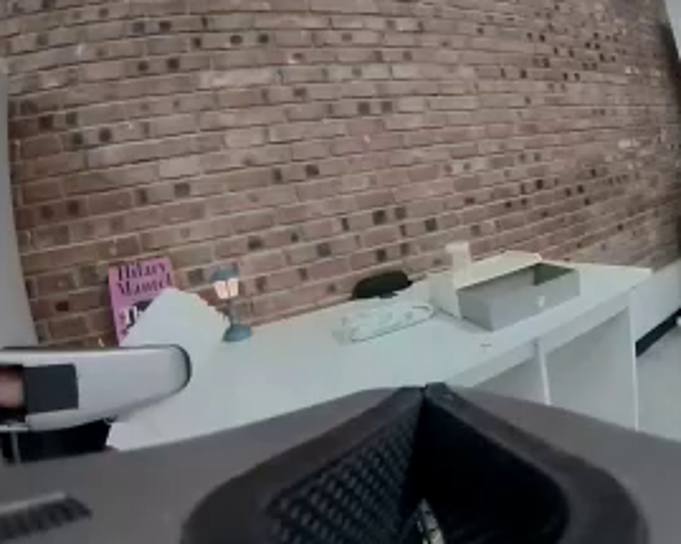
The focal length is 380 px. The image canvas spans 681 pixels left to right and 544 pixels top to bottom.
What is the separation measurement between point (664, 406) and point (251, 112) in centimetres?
186.3

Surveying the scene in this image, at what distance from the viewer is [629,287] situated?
0.683 m

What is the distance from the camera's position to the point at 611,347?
813mm

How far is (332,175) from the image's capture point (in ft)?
3.676

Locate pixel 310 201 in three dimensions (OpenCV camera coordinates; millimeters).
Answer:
(-91, -203, 1110)

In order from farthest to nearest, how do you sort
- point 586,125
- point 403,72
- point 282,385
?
point 586,125 > point 403,72 > point 282,385

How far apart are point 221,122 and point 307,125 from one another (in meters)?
0.246

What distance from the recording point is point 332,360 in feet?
2.474

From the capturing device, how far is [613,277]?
0.757 m

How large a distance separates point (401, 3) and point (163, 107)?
85.4cm

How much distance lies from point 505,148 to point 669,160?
1.366 m

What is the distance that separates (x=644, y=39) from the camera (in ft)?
5.034

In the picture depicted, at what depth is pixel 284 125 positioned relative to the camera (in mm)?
1064

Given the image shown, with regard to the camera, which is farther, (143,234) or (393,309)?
(143,234)

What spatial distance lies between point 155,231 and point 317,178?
18.53 inches

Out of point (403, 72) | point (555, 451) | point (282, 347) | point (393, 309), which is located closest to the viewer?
point (555, 451)

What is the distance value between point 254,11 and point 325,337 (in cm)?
95.1

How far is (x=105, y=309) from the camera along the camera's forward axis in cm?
99.4

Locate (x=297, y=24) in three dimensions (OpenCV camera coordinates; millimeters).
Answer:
(-159, -747, 1032)

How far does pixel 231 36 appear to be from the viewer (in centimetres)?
98.6

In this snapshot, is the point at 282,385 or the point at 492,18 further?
the point at 492,18

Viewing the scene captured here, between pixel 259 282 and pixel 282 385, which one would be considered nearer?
pixel 282 385

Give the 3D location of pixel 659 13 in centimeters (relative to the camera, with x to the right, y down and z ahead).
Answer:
(204.3, -164.7, 157.9)
